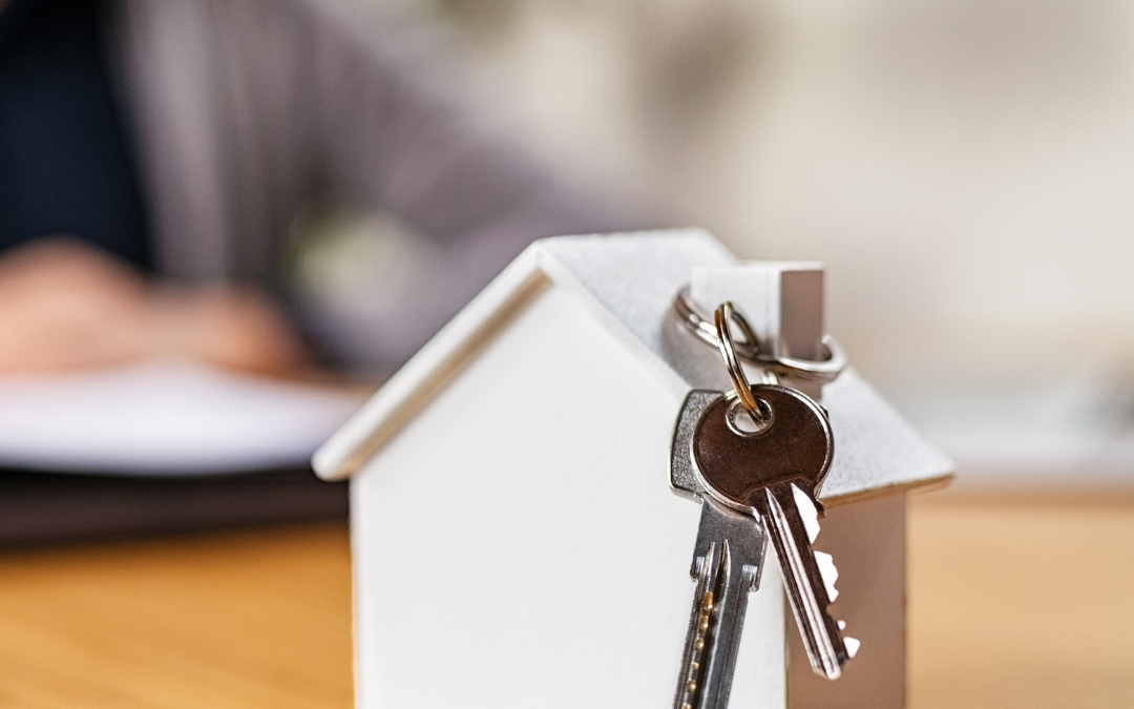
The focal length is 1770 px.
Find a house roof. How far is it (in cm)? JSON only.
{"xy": [652, 338], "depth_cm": 31.3}
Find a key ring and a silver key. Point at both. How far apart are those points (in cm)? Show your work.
Key ring: pixel (755, 350), depth: about 31.2 cm
Silver key: pixel (712, 576), depth: about 29.8 cm
Difference in the image plane: about 3.9 cm
Depth difference = 31.2 - 29.8 = 1.4 cm
Total distance = sqrt(difference in the image plane^2 + depth difference^2) = sqrt(3.9^2 + 1.4^2) = 4.1 cm
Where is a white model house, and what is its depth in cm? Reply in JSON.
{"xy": [590, 501], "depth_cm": 31.9}
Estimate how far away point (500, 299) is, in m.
0.33
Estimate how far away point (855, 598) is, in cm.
31.9
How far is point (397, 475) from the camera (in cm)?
35.0
